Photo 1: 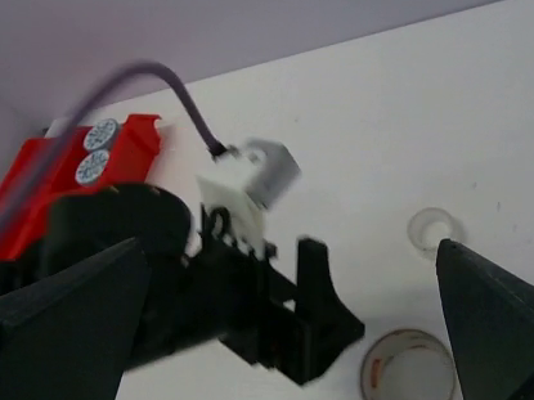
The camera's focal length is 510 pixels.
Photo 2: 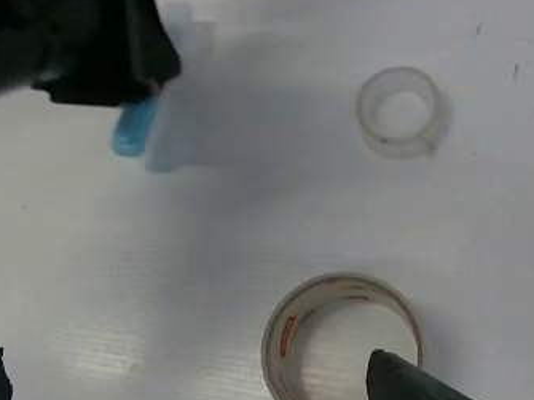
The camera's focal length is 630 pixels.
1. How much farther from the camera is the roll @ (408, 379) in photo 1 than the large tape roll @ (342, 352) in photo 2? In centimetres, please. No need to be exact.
9cm.
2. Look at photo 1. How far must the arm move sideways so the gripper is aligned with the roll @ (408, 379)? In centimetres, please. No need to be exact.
Right by 9cm.
